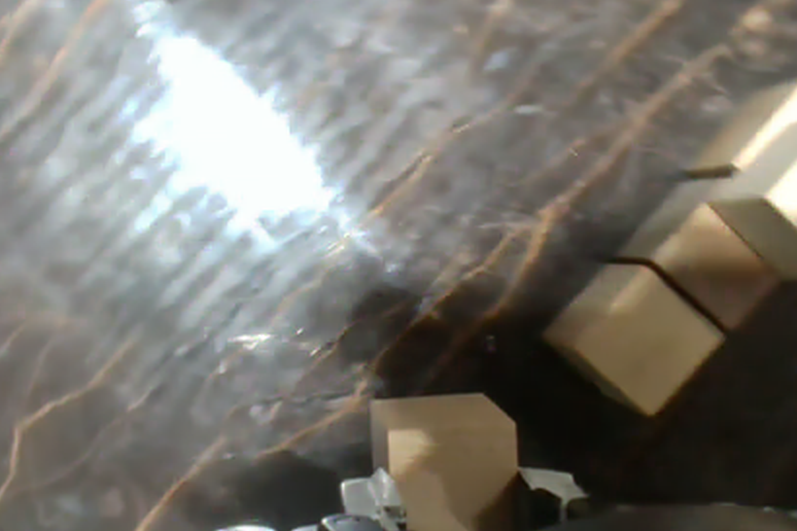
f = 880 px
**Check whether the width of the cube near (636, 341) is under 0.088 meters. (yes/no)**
yes

